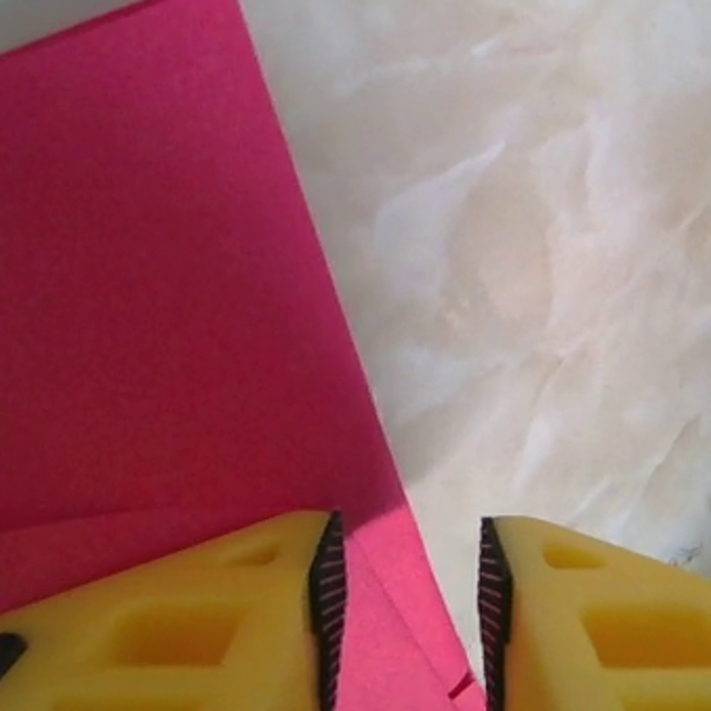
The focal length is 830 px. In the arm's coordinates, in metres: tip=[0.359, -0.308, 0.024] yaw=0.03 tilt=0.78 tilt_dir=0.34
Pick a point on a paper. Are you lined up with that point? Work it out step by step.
Paper: at (51, 358)
Where the gripper would land, going straight down: (376, 530)
Error right in the image ≈ -0.035 m
Error up in the image ≈ 0.030 m
Image right, in the arm's axes = (cos(yaw), sin(yaw)) = (cos(0.03), sin(0.03)) = (1.000, 0.030)
Image up, in the arm's axes = (-sin(yaw), cos(yaw)) = (-0.030, 1.000)
Move = error right * image right + error up * image up = -0.035 * (1.000, 0.030) + 0.030 * (-0.030, 1.000) = (-0.036, 0.029) m
New position = tip + move = (0.359, -0.308) + (-0.036, 0.029) = (0.323, -0.279) m
Distance to move = sqrt((-0.036)^2 + 0.029^2) = 0.046 m
Lined up (within 0.02 m)? 0.046 >= 0.02, so no
